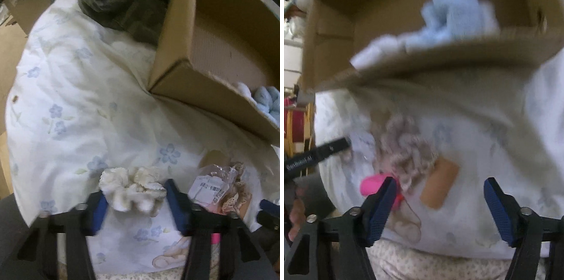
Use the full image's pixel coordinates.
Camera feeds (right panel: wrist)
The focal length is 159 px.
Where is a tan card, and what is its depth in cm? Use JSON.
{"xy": [441, 184], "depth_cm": 15.6}
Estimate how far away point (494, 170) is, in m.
0.138
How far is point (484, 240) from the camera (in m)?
0.139
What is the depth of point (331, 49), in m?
0.184
